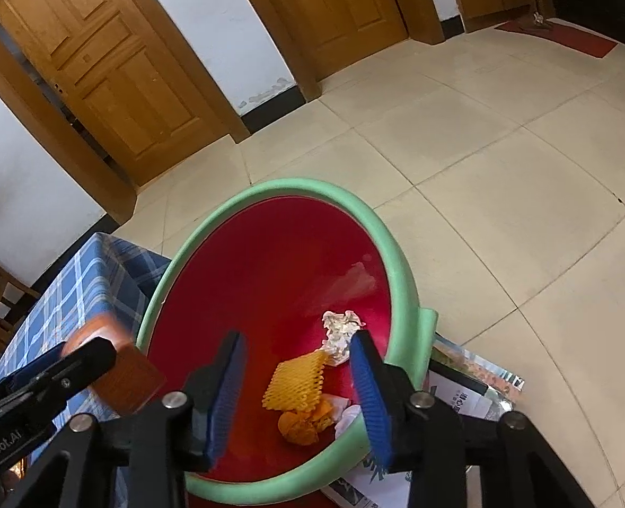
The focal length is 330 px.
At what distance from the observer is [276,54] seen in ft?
4.690

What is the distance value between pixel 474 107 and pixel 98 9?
1928mm

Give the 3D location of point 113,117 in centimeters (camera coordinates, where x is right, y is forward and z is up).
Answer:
(-120.6, 160.0, 84.2)

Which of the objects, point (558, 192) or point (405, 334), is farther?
point (558, 192)

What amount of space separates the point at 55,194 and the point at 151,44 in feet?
3.403

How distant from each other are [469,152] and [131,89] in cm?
177.3

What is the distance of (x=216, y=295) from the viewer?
0.332m

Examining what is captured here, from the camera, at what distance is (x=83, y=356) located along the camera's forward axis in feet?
0.415

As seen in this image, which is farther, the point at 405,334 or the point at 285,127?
the point at 285,127

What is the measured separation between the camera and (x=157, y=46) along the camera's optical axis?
4.411ft

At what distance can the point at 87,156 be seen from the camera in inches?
60.82

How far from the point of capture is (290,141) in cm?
145.8

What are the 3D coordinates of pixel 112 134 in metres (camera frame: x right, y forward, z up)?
(-1.249, 1.675, 0.759)

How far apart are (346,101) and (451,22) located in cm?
96.9

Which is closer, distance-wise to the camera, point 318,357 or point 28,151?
point 318,357

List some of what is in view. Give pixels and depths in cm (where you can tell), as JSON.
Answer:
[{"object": "orange wad", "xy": [301, 424], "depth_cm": 33.8}, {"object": "yellow foam net", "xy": [297, 379]}]

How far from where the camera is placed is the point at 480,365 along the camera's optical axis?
0.349 metres

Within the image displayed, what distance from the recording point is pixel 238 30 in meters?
1.282
